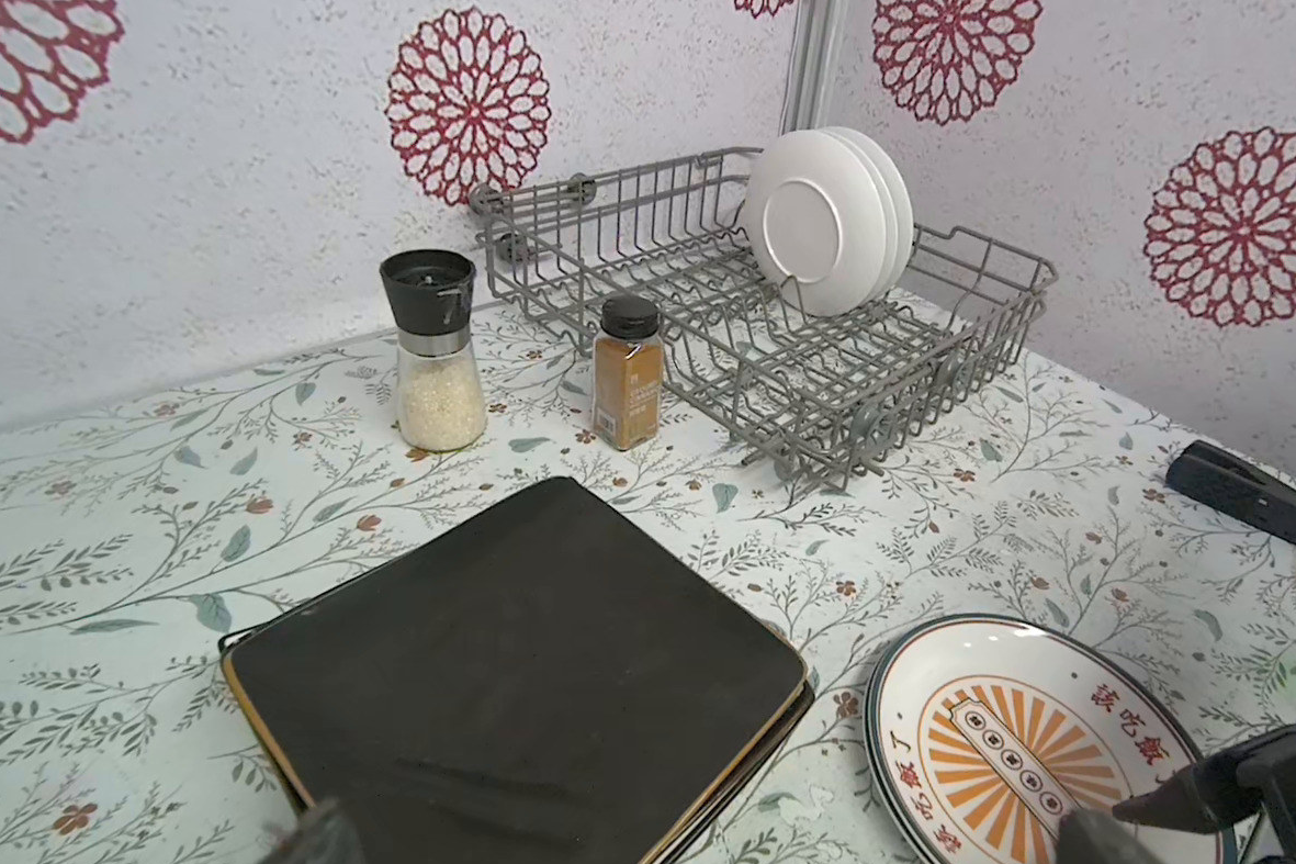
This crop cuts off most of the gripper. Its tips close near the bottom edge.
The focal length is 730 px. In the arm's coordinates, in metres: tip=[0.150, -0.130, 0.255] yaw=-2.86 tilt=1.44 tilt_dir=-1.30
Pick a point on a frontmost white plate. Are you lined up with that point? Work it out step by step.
Frontmost white plate: at (1024, 733)
Going straight down, the gripper lands: below the picture
Offset right in the picture ≈ 0.200 m
Offset up in the picture ≈ 0.197 m
Picture right, in the arm's axes = (cos(yaw), sin(yaw)) = (cos(-2.86), sin(-2.86)) = (-0.961, -0.278)
Picture up, in the arm's axes = (-sin(yaw), cos(yaw)) = (0.278, -0.961)
Move = offset right · picture right + offset up · picture up = 0.200 · (-0.961, -0.278) + 0.197 · (0.278, -0.961) = (-0.137, -0.245) m
Target = tip + move = (0.150, -0.130) + (-0.137, -0.245) = (0.013, -0.375) m
Distance to move = √((-0.137)² + (-0.245)²) = 0.281 m
Lined up (within 0.02 m)? 0.281 ≥ 0.02, so no
